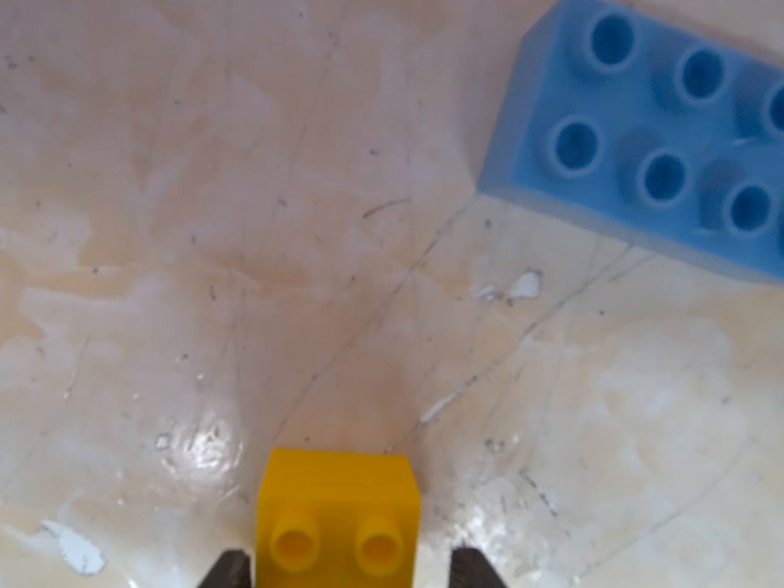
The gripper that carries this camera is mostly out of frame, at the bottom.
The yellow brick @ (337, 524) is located 1.5 centimeters from the end effector's fingertips.
